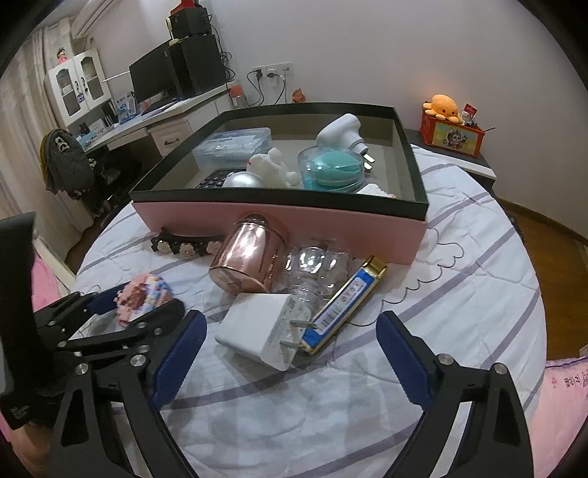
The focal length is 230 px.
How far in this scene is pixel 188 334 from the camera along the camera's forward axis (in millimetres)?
89

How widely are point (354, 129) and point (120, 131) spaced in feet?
5.067

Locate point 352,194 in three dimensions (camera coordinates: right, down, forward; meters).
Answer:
(0.039, -0.036, 0.134)

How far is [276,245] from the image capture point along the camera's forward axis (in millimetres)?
160

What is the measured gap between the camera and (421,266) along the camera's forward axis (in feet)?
0.519

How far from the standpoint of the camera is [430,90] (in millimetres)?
815

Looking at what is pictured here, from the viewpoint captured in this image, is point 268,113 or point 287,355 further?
point 268,113

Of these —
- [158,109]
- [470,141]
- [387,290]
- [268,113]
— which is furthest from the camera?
[158,109]

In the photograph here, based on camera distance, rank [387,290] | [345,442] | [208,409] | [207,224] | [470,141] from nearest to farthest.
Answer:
[345,442], [208,409], [387,290], [207,224], [470,141]

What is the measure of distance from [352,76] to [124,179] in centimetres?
182.3

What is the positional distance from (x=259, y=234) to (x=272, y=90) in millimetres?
1371

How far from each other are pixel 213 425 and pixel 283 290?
0.104 m

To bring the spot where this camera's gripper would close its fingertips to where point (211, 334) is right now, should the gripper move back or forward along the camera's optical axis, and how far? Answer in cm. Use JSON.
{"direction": "forward", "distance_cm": 2.0}

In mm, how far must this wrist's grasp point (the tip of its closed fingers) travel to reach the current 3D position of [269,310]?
17

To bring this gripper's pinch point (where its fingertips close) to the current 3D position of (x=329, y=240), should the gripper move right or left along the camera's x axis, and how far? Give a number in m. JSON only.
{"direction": "right", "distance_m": 0.028}

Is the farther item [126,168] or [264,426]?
[126,168]

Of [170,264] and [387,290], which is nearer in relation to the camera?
[387,290]

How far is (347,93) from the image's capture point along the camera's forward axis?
1.022 m

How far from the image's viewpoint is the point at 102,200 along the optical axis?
4.481 ft

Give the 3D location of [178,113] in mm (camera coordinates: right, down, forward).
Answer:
(-532, -663, 843)

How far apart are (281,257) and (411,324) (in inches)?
4.02

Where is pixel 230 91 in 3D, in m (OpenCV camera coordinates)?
(-0.352, -0.960, 1.067)

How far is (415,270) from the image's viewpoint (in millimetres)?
157

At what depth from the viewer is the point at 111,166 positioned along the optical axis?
4.196ft

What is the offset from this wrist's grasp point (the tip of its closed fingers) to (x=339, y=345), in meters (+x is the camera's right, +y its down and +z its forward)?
(0.030, 0.022, 0.004)

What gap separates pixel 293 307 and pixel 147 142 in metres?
2.352

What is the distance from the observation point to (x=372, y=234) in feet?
0.491
